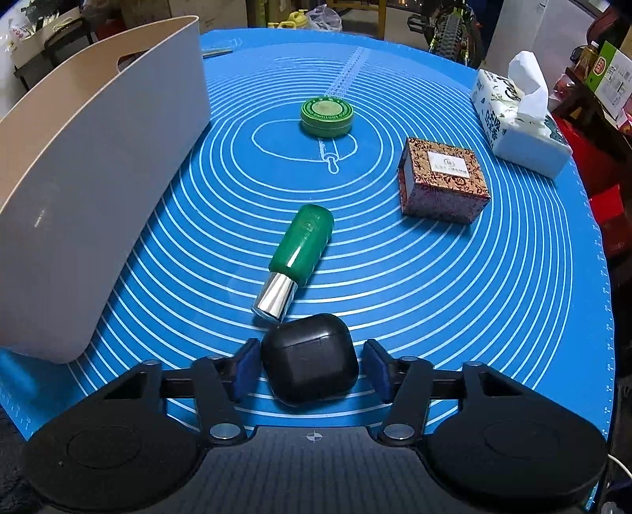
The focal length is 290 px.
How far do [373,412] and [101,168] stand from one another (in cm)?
20.9

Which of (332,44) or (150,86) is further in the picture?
(332,44)

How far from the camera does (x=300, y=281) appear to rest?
170mm

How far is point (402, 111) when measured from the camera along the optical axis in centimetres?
27.4

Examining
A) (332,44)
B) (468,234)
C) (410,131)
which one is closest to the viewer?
(468,234)

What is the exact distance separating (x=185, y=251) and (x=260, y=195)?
71 millimetres

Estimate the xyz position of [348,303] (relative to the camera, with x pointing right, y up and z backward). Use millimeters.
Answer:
(21, -16, -180)

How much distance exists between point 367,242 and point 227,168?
134mm

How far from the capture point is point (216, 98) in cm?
28.5

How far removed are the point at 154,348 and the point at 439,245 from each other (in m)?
0.206

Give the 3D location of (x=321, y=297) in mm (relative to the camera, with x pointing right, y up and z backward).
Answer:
(5, -12, -182)

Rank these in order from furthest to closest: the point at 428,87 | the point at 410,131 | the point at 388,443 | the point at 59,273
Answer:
the point at 428,87
the point at 410,131
the point at 59,273
the point at 388,443

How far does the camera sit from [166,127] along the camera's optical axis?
179 millimetres

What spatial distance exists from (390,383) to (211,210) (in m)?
0.179

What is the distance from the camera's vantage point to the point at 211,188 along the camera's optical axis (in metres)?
0.221

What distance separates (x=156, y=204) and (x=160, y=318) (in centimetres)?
10.1

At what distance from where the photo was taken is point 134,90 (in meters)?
0.127

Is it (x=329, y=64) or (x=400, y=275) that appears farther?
(x=329, y=64)

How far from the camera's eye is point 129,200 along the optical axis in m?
0.167

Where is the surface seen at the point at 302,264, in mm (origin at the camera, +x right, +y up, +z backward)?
(-7, 8, -169)

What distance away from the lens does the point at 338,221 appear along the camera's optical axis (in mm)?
207

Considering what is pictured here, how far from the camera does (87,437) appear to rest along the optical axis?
4.4 centimetres

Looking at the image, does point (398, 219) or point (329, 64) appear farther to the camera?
point (329, 64)
